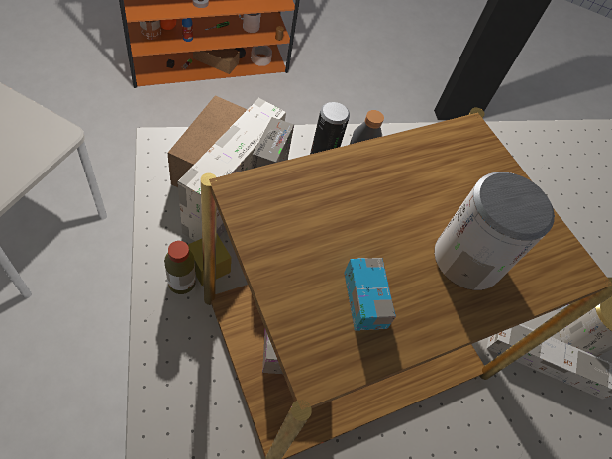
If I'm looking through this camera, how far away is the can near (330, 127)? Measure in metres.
about 0.93m
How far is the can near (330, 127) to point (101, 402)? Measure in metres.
about 1.19m
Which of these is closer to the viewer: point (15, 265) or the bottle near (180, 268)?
the bottle near (180, 268)
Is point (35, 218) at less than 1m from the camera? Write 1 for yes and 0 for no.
0
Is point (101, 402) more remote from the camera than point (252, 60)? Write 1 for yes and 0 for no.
0
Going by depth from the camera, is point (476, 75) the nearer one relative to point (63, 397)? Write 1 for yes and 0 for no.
0
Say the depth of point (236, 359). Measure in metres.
about 0.79m
